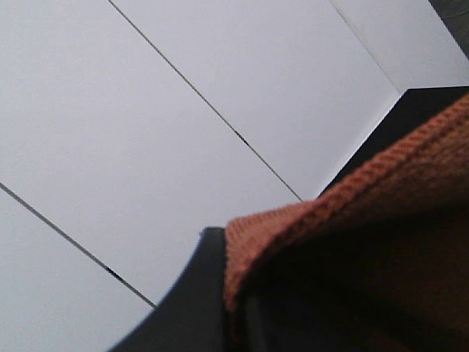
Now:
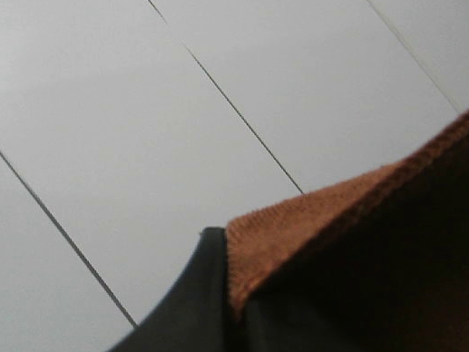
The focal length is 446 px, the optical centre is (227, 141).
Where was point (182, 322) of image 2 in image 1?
on the gripper
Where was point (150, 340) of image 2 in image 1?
on the gripper
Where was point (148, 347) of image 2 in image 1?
on the gripper
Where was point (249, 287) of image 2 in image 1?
on the gripper
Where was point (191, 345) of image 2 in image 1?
on the gripper
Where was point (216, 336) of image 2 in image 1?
on the gripper
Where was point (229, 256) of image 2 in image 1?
on the gripper
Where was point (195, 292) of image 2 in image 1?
on the gripper
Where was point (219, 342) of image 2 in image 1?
on the gripper
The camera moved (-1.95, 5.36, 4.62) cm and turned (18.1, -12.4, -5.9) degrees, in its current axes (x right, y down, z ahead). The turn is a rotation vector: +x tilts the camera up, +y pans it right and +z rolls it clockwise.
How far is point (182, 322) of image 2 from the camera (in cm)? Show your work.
In image 1: it moves with the camera, so can't triangulate
Depth by eye ≈ 7.4 cm
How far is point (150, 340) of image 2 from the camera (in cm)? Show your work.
In image 1: it moves with the camera, so can't triangulate
Depth by eye ≈ 6.8 cm
